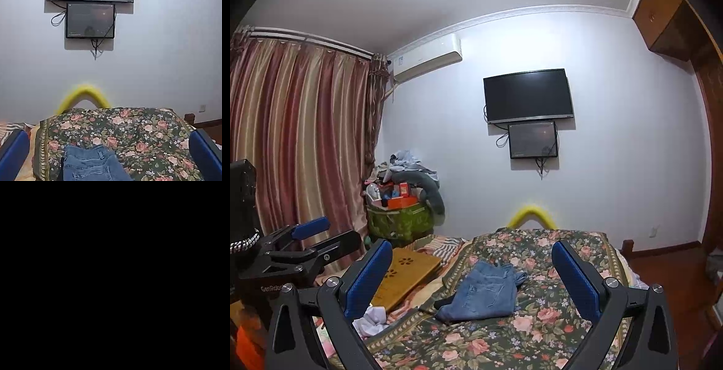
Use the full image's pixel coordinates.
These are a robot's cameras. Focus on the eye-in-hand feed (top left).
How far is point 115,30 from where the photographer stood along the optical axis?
5.155ft

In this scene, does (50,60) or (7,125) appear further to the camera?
(50,60)

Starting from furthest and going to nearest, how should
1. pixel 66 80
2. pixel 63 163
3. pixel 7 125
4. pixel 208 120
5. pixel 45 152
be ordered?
pixel 208 120 → pixel 66 80 → pixel 7 125 → pixel 45 152 → pixel 63 163

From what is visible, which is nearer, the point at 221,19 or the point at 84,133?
the point at 84,133

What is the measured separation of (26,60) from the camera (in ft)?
4.921

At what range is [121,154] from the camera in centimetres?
73.5

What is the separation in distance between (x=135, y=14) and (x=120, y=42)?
0.287m

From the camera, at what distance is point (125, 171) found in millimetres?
533

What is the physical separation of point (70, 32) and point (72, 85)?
0.450 m

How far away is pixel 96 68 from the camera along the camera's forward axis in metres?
1.630

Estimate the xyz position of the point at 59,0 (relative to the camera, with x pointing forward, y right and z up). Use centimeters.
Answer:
(136.0, -40.7, 70.8)

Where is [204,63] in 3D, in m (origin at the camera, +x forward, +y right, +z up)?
(1.818, 0.971, 0.268)

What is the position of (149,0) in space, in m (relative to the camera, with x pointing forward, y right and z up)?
(1.549, 0.342, 0.787)

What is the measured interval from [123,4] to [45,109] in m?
1.150

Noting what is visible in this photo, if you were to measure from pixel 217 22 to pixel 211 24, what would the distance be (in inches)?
3.50

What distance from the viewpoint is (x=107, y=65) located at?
1.641m

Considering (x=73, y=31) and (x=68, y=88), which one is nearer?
(x=73, y=31)

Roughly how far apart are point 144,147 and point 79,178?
0.322 metres

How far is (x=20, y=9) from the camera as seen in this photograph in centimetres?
137.7

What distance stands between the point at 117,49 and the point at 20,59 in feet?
2.748

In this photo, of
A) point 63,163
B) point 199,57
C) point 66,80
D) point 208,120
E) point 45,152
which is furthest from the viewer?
point 208,120

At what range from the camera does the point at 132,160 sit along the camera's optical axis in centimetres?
62.3

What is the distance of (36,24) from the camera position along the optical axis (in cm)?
143.9
